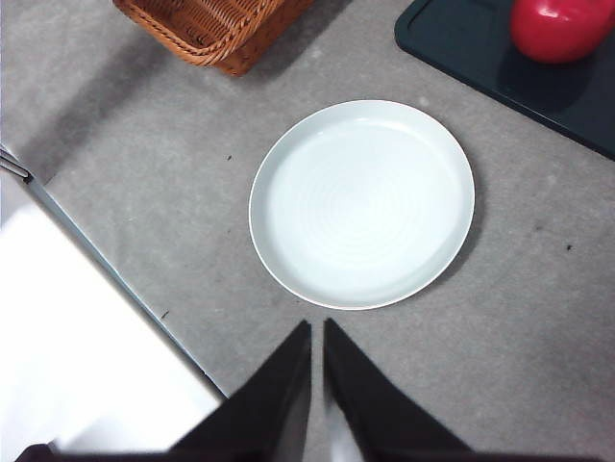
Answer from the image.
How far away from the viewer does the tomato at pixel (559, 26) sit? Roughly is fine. Looks like 32 cm.
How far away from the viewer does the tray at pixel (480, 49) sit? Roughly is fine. Looks like 39 cm.
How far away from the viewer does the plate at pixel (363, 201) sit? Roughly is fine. Looks like 37 cm.
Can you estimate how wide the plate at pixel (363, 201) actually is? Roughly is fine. It measures about 19 cm.
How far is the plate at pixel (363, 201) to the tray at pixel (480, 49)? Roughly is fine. It comes to 17 cm.
